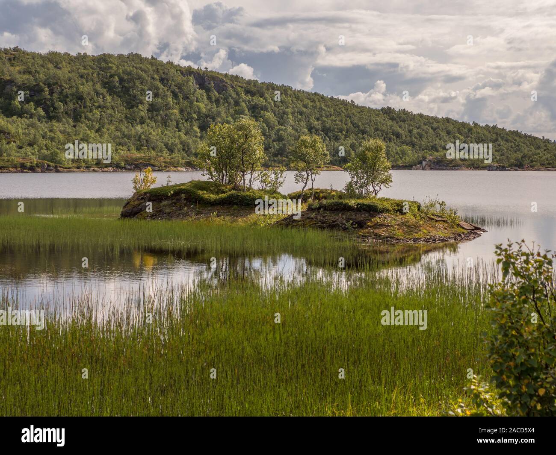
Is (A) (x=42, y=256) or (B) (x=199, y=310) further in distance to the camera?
(A) (x=42, y=256)

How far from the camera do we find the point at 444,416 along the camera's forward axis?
4734 mm

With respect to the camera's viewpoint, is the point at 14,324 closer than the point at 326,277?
Yes

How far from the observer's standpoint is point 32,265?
62.6 feet

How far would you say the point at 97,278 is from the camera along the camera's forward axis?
55.6 feet

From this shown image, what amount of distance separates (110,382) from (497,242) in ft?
82.6

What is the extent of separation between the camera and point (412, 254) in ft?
75.5

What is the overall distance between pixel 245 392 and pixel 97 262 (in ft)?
46.8

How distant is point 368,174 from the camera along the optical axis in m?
34.4

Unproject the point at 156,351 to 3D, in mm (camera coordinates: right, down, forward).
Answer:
(-2160, 2202, 9055)

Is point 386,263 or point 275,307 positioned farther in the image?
point 386,263

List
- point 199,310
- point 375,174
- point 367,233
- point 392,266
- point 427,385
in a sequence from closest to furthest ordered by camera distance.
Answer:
point 427,385, point 199,310, point 392,266, point 367,233, point 375,174

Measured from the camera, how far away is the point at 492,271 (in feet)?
56.2

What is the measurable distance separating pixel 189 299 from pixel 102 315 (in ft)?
7.35

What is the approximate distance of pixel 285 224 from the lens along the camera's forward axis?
30.0 m

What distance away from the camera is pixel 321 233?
26.6 meters

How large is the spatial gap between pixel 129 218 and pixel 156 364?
1091 inches

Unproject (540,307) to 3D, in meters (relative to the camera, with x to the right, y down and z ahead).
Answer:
(2.58, 0.79, 5.02)

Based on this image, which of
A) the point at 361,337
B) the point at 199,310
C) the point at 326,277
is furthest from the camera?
the point at 326,277

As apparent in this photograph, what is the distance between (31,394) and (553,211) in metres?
45.7

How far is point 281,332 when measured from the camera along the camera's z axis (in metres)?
9.95

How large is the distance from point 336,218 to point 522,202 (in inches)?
1345

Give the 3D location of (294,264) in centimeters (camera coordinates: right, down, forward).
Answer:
(66, 144, 1994)
